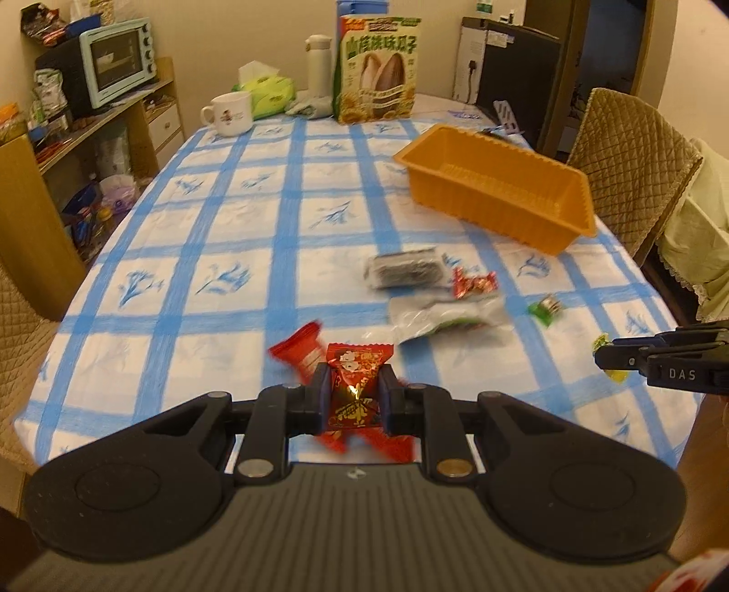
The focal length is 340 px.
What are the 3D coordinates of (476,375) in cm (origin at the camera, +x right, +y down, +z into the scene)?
(10.5, 7.6, 27.6)

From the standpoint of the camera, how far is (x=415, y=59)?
626 mm

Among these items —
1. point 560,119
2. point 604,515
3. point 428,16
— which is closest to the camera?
point 604,515

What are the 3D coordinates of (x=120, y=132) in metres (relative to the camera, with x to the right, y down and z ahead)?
(-0.888, -0.587, 0.960)

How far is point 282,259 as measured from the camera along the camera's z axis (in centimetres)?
37.0

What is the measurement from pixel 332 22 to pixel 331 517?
1.483 m

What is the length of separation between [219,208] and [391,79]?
475mm

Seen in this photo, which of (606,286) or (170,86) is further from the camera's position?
(170,86)

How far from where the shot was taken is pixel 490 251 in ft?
1.289

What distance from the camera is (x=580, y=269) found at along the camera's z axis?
38.1cm

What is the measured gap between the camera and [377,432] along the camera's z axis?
0.692ft

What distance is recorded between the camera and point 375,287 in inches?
13.57

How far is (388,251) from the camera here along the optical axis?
1.260 feet

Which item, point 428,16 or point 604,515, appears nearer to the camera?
point 604,515

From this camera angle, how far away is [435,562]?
3.7cm

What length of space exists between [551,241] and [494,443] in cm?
38.2

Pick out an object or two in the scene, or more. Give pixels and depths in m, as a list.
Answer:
- toaster oven (119, 59): 0.832 m
- white mug (230, 114): 0.599 m
- red candy packet (354, 383): 0.134 m
- large sunflower-seed bag (378, 68): 0.609 m
- tissue pack (269, 91): 0.691 m
- empty orange tray (497, 182): 0.524 m

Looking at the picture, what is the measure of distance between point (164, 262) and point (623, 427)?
53.2cm
